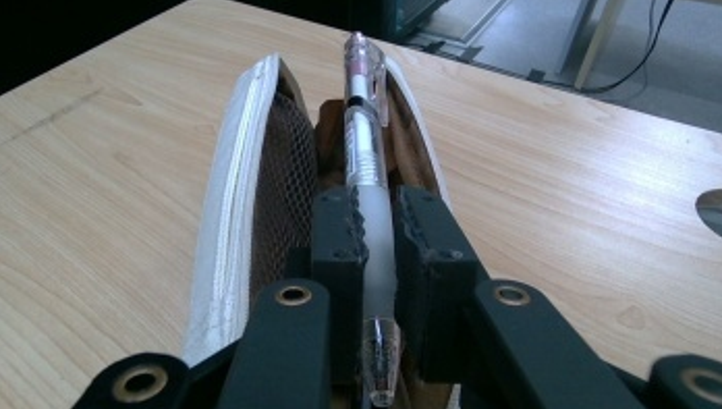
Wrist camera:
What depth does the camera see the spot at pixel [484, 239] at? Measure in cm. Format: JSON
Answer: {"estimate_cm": 27.3}
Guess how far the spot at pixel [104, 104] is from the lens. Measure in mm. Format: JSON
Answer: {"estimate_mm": 373}
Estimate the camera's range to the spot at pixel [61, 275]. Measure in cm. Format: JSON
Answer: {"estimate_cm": 25.7}
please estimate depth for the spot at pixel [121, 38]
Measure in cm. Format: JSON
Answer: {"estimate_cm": 45.3}
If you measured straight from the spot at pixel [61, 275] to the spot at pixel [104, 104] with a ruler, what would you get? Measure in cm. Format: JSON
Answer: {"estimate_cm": 17.8}
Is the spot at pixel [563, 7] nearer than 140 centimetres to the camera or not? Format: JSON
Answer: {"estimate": false}
